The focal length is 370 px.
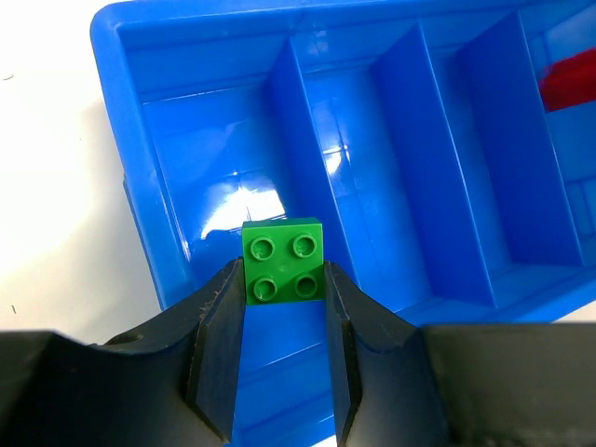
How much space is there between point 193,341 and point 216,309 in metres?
0.020

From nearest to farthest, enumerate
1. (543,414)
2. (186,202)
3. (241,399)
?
(543,414) < (241,399) < (186,202)

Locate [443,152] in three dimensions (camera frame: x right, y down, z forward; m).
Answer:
(0.088, -0.044, 0.224)

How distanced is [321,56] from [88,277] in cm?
19.1

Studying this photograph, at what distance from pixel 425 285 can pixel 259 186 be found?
0.142 metres

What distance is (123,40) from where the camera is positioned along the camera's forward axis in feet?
0.492

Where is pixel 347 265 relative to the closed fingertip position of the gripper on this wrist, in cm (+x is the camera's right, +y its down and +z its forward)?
(3.2, 0.4, 4.8)

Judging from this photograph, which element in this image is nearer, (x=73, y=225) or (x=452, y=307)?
(x=73, y=225)

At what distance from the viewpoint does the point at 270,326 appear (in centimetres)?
23.4

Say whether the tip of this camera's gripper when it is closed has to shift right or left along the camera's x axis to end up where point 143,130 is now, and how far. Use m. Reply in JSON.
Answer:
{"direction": "left", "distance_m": 0.056}

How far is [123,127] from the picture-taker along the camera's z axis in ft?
0.463

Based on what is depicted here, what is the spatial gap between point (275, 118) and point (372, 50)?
0.078 m

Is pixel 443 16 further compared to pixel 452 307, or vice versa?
pixel 452 307

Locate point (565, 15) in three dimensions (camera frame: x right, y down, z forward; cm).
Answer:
(20.1, -15.9, 27.5)

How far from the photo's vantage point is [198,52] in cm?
17.8

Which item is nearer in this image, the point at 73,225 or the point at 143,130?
the point at 143,130

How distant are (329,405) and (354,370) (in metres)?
0.120

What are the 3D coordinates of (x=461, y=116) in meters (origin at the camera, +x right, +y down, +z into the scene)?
(0.128, -0.086, 0.291)

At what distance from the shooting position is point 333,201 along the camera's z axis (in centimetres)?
19.2

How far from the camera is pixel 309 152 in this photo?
204mm

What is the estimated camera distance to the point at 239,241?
0.232 m

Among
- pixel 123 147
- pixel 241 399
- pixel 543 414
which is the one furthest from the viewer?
pixel 241 399

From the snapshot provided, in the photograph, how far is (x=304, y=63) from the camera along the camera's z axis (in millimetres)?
228

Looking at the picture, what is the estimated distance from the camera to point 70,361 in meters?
0.039

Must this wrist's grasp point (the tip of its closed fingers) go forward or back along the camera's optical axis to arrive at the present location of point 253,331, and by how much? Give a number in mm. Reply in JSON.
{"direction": "forward", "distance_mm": 82}

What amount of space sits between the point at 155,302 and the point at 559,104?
31.9 cm

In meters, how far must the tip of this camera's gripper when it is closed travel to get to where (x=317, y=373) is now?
0.083
